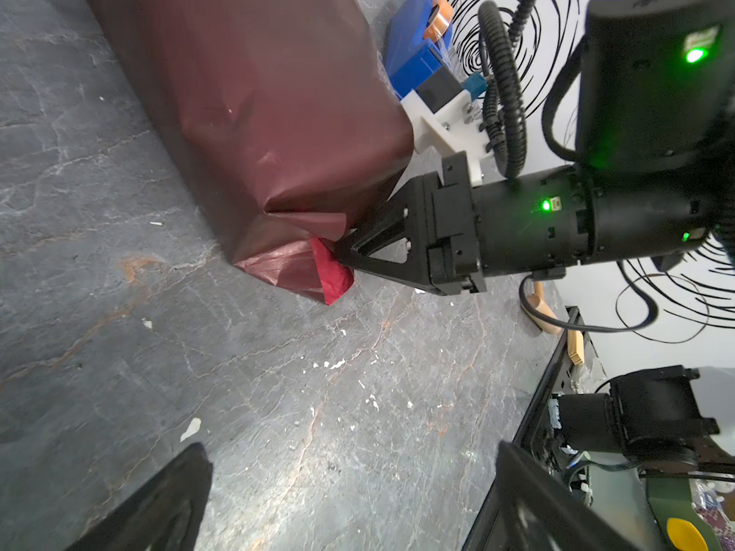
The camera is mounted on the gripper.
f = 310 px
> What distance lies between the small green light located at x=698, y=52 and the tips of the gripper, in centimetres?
16.9 cm
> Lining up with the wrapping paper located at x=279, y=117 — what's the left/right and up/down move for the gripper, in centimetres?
left by 3.8 cm, up by 8.6 cm
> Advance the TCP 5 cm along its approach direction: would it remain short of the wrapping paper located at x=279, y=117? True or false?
true
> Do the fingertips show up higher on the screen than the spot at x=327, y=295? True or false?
false
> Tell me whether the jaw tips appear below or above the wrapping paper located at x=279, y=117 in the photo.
below
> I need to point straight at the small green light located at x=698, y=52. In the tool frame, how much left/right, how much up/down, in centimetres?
right by 11.6 cm, up by 10.5 cm
